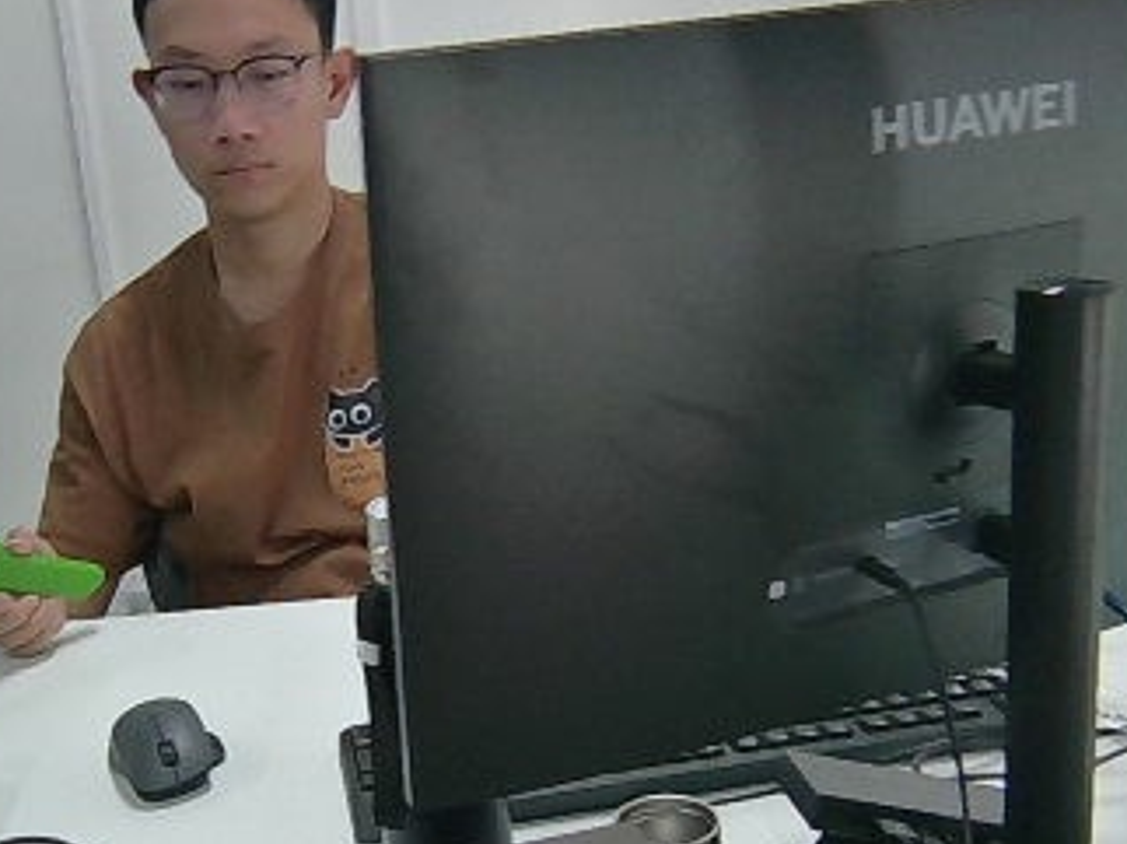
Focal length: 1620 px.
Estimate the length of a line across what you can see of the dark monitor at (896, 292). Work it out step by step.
Real span ~ 31.2 cm
Edge pixels: (867, 6), (937, 675)
Span in pixels = sqrt((937 - 867)**2 + (675 - 6)**2) = 673 px
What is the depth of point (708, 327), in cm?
66.7
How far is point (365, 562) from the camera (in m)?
1.518
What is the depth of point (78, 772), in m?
1.092
